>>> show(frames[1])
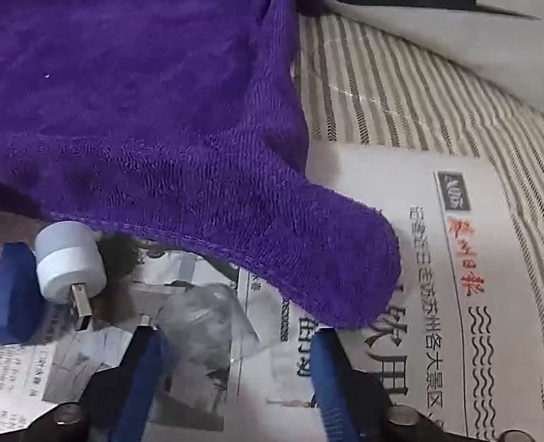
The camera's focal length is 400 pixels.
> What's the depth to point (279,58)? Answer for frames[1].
16.4 cm
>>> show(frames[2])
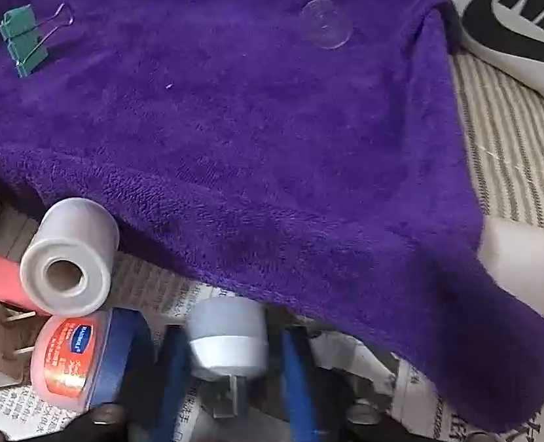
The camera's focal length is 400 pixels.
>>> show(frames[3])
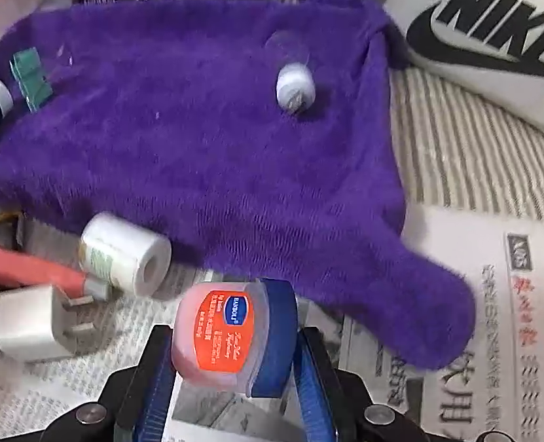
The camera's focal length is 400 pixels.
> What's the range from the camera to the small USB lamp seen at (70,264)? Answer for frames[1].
11.5 cm
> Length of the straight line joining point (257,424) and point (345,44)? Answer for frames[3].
24.8 cm
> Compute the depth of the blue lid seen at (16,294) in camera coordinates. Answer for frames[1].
10.8 cm
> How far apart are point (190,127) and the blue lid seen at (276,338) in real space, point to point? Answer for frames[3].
16.5 cm
